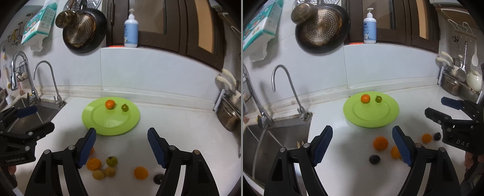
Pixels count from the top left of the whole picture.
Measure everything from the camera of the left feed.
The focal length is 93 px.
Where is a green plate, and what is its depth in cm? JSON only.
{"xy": [99, 126], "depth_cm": 30.2}
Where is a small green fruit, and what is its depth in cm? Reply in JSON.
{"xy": [124, 107], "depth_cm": 36.9}
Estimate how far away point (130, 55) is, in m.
0.347
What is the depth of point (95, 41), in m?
0.303
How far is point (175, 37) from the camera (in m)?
0.310
